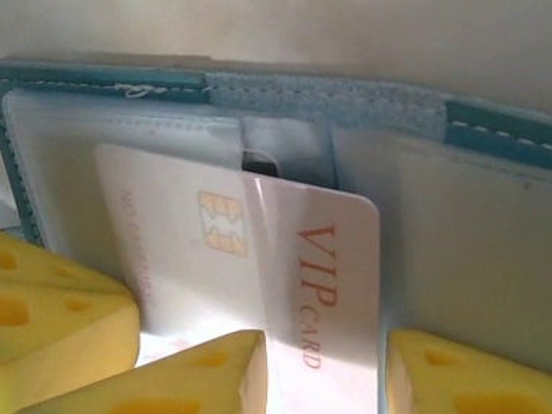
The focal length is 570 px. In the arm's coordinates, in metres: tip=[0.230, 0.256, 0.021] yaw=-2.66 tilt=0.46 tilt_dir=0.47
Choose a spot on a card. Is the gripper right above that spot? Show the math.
Card: pixel (295, 223)
Going straight down, the gripper lands at: (330, 351)
Gap right in the image ≈ -0.006 m
Gap up in the image ≈ 0.023 m
Image right, in the arm's axes = (cos(yaw), sin(yaw)) = (cos(-2.66), sin(-2.66)) = (-0.886, -0.463)
Image up, in the arm's axes = (-sin(yaw), cos(yaw)) = (0.463, -0.886)
Move = gap right * image right + gap up * image up = -0.006 * (-0.886, -0.463) + 0.023 * (0.463, -0.886) = (0.016, -0.018) m
Target = tip + move = (0.230, 0.256) + (0.016, -0.018) = (0.246, 0.238) m
Distance to move = sqrt(0.016^2 + (-0.018)^2) = 0.024 m
Lined up (within 0.02 m)? 0.024 >= 0.02, so no
